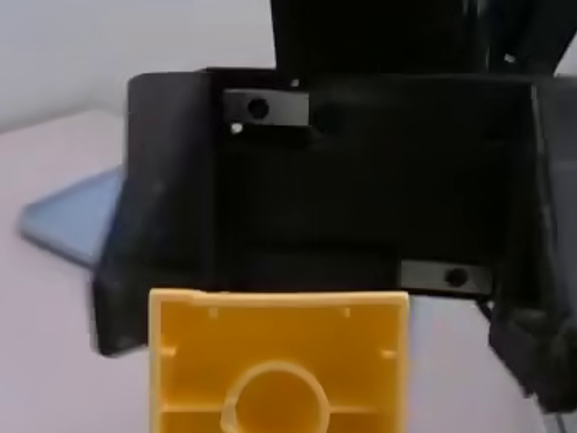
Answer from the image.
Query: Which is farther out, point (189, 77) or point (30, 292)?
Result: point (30, 292)
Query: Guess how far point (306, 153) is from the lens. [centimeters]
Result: 16.5
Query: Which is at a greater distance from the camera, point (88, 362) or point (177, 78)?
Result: point (88, 362)
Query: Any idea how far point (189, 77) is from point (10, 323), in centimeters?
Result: 35.5
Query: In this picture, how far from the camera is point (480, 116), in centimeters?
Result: 15.9
